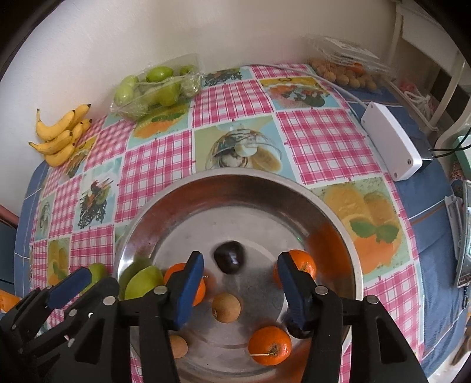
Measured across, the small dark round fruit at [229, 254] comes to 0.028 meters.
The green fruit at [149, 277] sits 0.144 meters from the camera.
